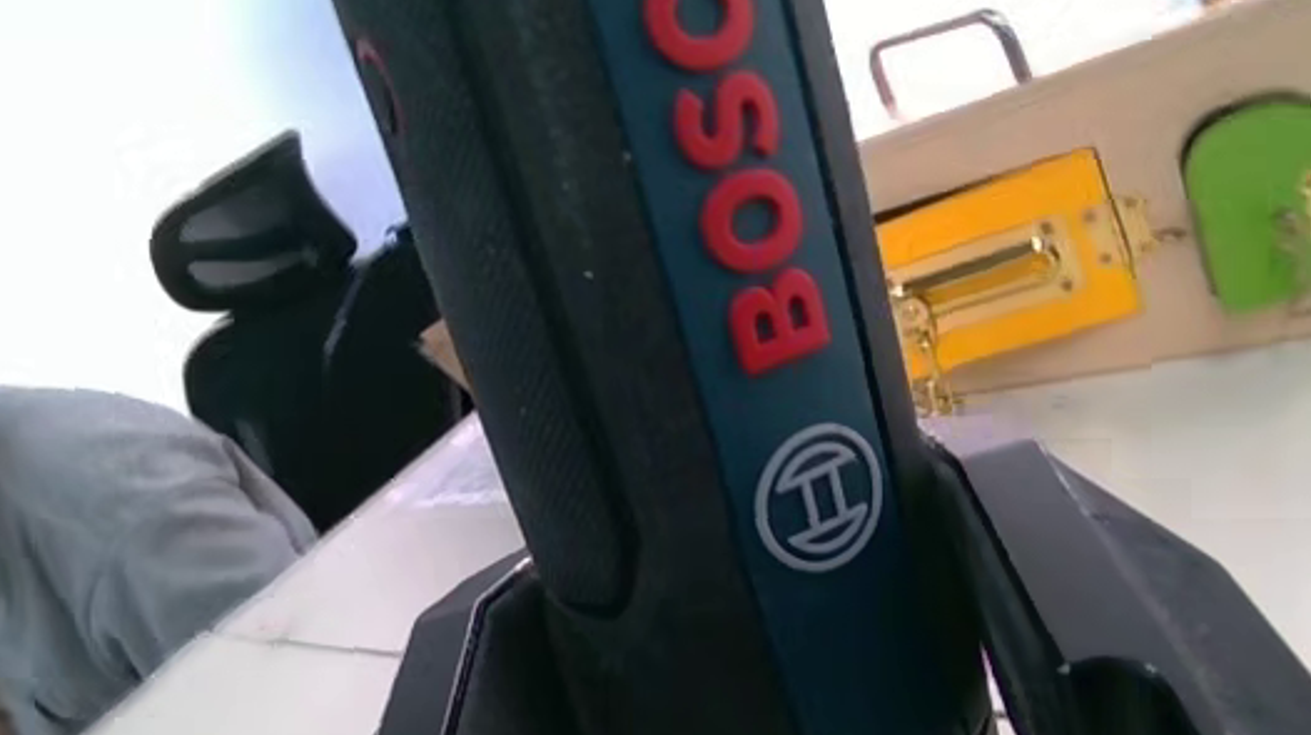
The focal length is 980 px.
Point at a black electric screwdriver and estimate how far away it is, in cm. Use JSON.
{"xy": [599, 68], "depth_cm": 5.7}
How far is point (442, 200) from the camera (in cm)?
6.3
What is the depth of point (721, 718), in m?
0.072
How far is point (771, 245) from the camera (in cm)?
6.2
